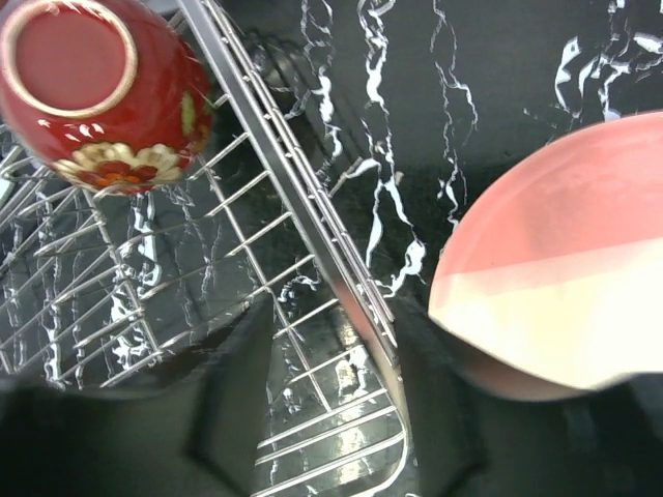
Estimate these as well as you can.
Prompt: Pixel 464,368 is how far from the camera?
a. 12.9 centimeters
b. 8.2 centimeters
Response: b

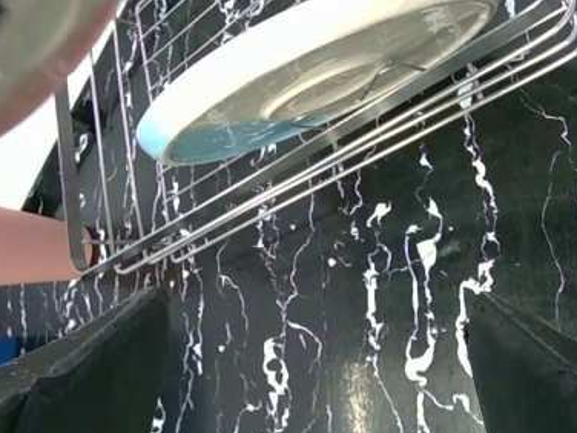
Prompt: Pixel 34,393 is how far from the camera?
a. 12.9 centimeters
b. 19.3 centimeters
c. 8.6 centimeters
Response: c

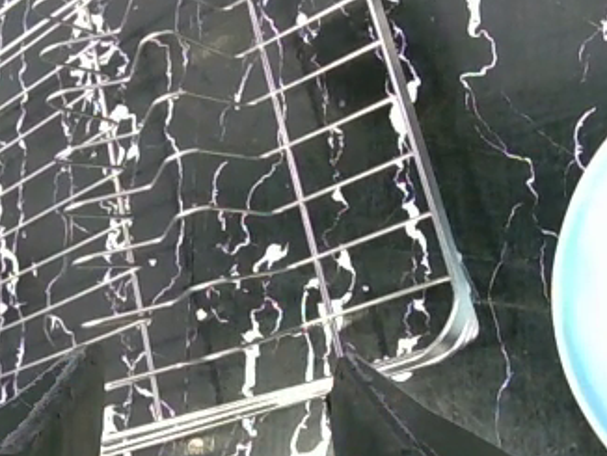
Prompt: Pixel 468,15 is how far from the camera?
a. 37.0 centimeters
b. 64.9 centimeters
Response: a

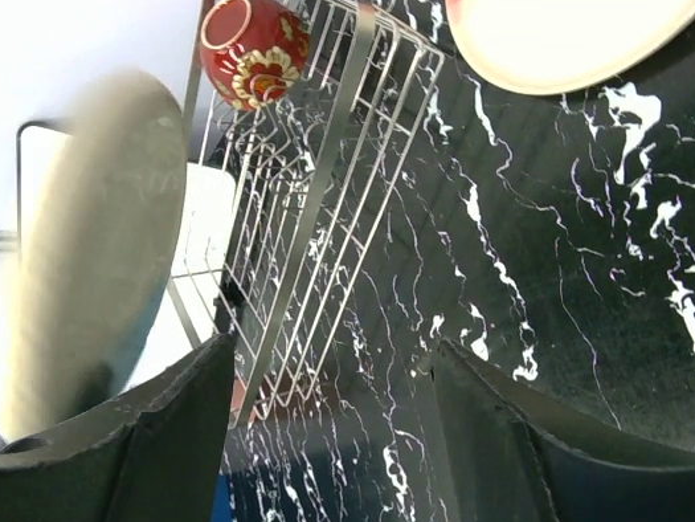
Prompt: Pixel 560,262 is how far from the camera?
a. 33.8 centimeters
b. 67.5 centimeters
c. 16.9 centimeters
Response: a

